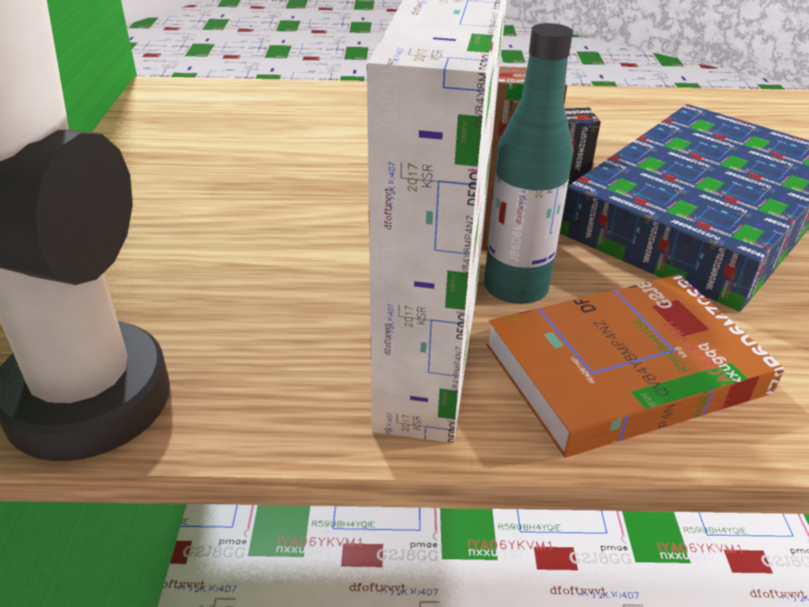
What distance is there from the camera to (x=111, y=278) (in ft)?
2.221

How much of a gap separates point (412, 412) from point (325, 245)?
26.0cm

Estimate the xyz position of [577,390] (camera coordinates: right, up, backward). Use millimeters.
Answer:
(126, -63, -538)

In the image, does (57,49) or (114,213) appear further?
(57,49)

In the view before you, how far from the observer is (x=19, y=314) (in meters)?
0.459

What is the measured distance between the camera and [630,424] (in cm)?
52.7

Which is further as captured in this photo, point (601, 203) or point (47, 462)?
point (601, 203)

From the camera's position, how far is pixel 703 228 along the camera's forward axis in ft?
2.160

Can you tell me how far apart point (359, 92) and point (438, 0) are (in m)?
0.582

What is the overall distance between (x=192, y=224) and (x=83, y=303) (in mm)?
289

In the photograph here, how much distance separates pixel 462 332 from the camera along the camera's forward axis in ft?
1.526

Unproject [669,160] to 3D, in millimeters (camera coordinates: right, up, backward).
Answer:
(272, 146, -759)

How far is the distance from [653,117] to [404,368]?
64.8 cm

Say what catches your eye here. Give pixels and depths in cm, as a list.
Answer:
- bottle (532,175): 57.9 cm

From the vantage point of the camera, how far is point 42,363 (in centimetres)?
48.5

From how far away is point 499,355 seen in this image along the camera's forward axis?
1.961ft

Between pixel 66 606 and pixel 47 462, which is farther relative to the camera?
pixel 66 606

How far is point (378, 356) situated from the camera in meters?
0.490
